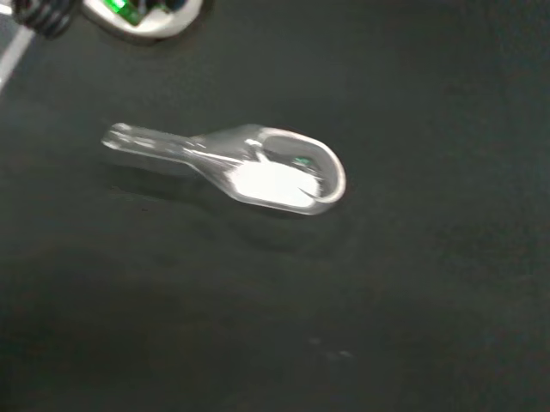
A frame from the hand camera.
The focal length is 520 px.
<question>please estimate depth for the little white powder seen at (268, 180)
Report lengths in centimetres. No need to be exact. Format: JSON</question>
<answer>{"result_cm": 24}</answer>
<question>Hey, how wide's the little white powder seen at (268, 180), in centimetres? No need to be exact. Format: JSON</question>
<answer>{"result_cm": 2}</answer>
